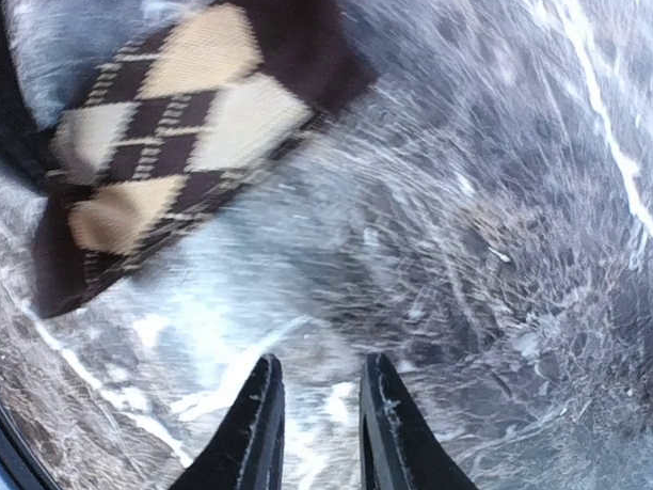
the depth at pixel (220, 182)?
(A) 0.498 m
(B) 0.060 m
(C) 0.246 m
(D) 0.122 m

(D)

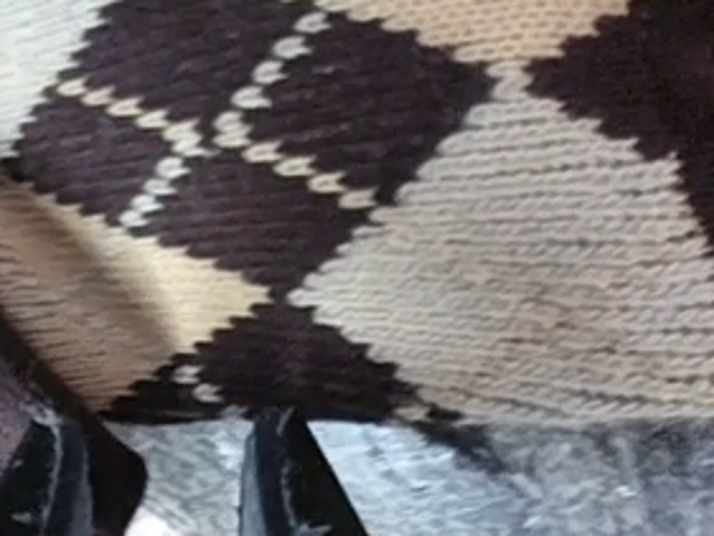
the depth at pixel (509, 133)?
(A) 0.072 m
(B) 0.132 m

(A)

